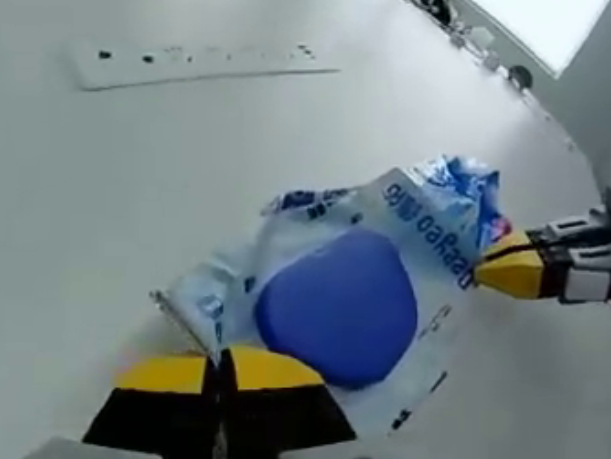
<question>Depth estimate for the surface at (110,231), please.
(1) 0.159 metres
(2) 0.083 metres</question>
<answer>(1) 0.159 metres</answer>
<question>Give an estimate of the distance between the surface at (251,198) and the surface at (110,231).
(1) 0.084 metres
(2) 0.136 metres
(3) 0.218 metres
(4) 0.052 metres</question>
<answer>(1) 0.084 metres</answer>
<question>Measured from the camera, is the surface at (525,17) farther than the surface at (70,167)?
(1) Yes
(2) No</question>
<answer>(1) Yes</answer>
